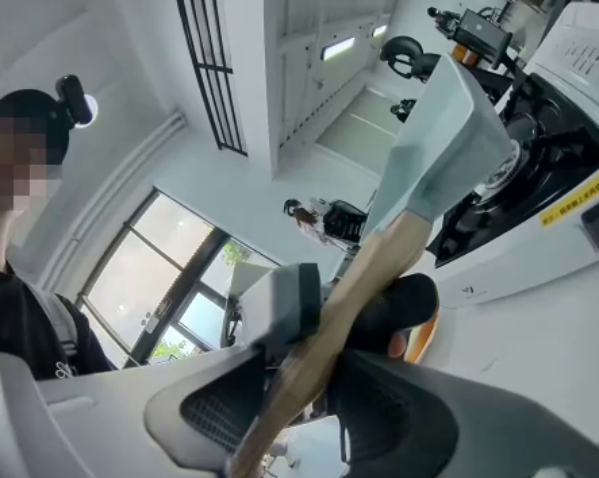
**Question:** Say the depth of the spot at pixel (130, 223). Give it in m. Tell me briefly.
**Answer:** The spot at pixel (130, 223) appears at a camera distance of 3.196 m.

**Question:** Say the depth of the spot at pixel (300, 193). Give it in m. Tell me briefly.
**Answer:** The spot at pixel (300, 193) appears at a camera distance of 3.318 m.

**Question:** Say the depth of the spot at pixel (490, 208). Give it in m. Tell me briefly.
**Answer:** The spot at pixel (490, 208) appears at a camera distance of 0.172 m.

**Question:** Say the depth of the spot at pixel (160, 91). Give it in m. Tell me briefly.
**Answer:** The spot at pixel (160, 91) appears at a camera distance of 2.767 m.

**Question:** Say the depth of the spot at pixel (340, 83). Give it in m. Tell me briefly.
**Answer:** The spot at pixel (340, 83) appears at a camera distance of 4.032 m.

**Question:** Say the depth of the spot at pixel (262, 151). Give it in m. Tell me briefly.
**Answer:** The spot at pixel (262, 151) appears at a camera distance of 2.889 m.

